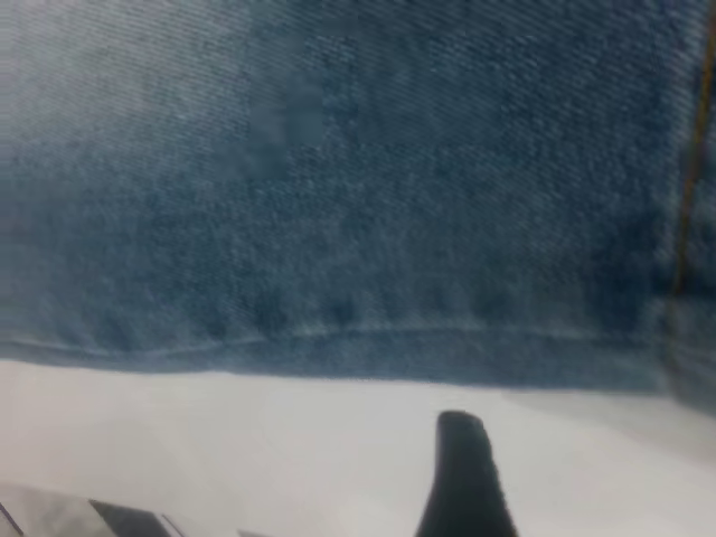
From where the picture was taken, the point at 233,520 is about 22.9 cm away.
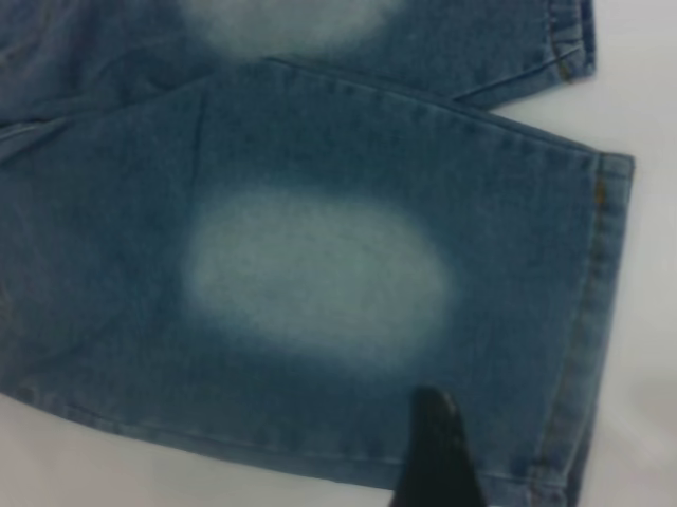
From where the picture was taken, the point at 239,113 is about 41.2 cm away.
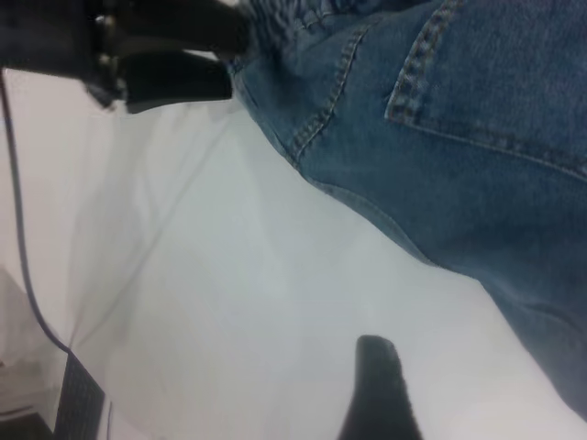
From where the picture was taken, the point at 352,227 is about 36.3 cm away.
